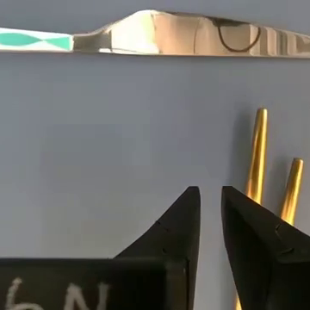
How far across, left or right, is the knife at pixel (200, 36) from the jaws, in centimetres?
0.6 centimetres to the left
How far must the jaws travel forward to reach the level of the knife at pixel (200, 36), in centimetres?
3.3 centimetres
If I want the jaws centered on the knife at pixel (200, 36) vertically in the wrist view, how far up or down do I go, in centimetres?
6.1 centimetres up
